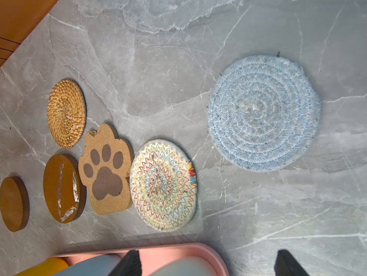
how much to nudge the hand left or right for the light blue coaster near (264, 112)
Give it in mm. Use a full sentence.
The arm's lateral step to align the jaws with the light blue coaster near (264, 112) is 53 millimetres right.

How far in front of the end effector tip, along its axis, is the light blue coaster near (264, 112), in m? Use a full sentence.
The light blue coaster near (264, 112) lies ahead of the gripper tips, along the gripper axis, by 0.124 metres.

